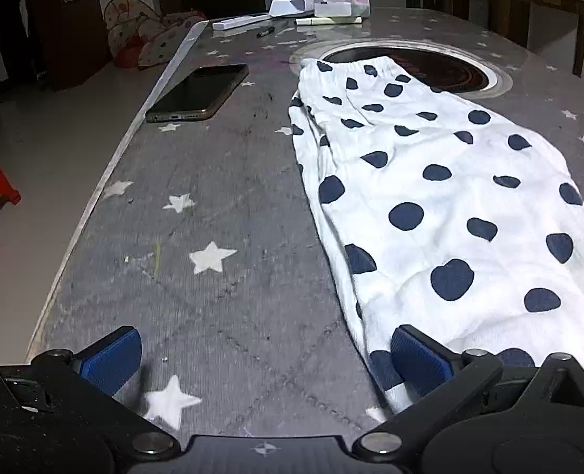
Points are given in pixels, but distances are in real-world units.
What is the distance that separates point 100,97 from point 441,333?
3.101 meters

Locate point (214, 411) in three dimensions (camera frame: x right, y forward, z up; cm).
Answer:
(-3.1, 14.9, -7.3)

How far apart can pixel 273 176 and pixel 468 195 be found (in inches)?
5.37

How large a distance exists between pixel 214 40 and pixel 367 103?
477 mm

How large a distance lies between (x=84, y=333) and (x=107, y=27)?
4334mm

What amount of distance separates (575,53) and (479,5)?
6.030 feet

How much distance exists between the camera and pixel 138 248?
23.0 centimetres

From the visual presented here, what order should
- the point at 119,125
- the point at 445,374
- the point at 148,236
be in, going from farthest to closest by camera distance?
the point at 119,125
the point at 148,236
the point at 445,374

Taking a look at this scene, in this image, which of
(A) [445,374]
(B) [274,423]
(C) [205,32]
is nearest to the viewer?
(A) [445,374]

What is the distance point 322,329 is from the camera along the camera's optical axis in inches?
7.05

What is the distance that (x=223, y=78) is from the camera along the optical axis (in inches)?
17.69

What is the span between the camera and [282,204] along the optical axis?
0.255 metres

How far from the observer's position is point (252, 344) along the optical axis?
0.574 ft

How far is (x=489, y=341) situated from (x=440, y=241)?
2.70 inches

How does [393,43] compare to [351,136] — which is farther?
[393,43]

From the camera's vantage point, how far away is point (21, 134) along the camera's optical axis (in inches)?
89.95

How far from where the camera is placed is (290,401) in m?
0.152

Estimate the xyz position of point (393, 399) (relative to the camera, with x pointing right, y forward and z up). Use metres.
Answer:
(0.040, 0.138, -0.062)

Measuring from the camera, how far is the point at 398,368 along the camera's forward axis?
0.434ft

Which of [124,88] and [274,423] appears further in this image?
[124,88]

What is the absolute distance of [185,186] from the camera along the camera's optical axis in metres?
0.282

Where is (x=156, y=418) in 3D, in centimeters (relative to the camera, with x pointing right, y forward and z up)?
(-5.6, 14.6, -7.7)

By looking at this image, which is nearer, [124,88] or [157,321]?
[157,321]
